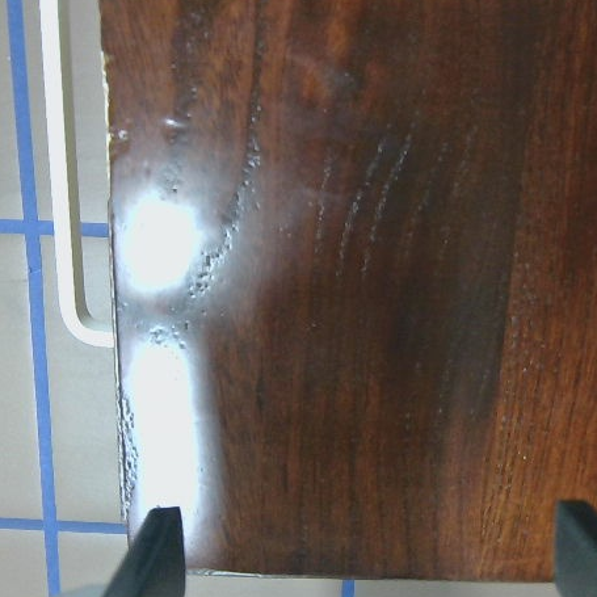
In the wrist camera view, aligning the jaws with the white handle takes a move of 4.5 inches left and 1.2 inches up.
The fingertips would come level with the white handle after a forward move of 4.7 inches.
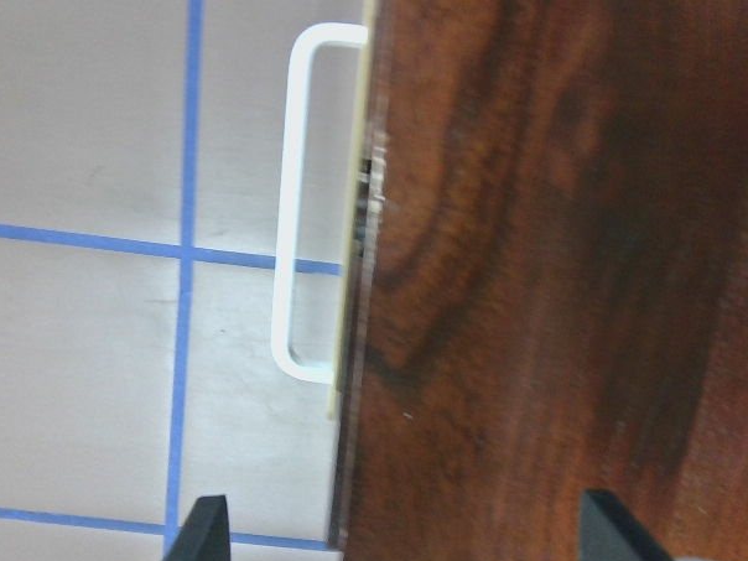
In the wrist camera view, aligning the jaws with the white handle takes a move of 1.4 inches left and 8.5 inches up.
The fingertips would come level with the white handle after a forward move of 10.6 inches.
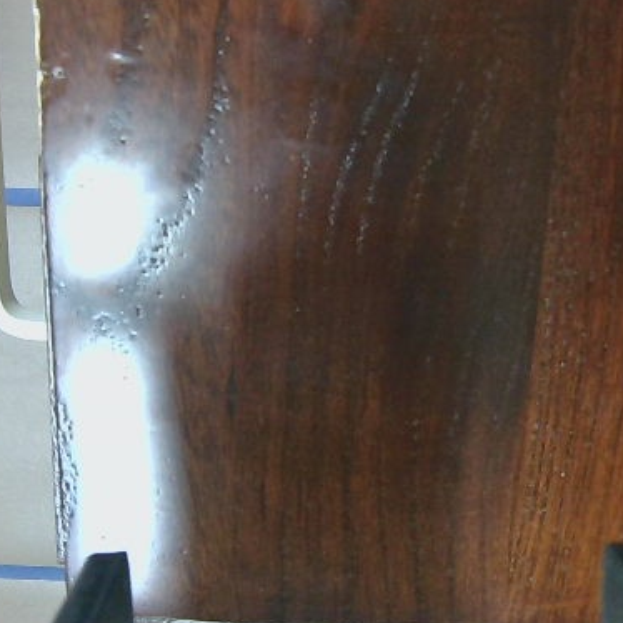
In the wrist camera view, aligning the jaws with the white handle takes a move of 4.6 inches left and 1.3 inches up.
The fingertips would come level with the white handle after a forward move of 4.8 inches.
